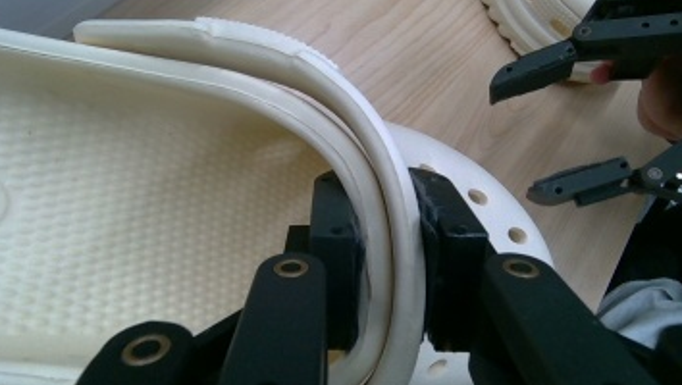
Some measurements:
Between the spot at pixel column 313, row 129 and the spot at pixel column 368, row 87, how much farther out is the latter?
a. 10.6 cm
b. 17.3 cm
b.
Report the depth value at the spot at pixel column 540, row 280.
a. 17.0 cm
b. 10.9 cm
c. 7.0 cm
c.
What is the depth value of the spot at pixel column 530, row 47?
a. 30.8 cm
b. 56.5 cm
a.
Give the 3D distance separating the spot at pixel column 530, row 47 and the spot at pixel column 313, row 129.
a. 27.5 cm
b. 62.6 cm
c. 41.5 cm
a.
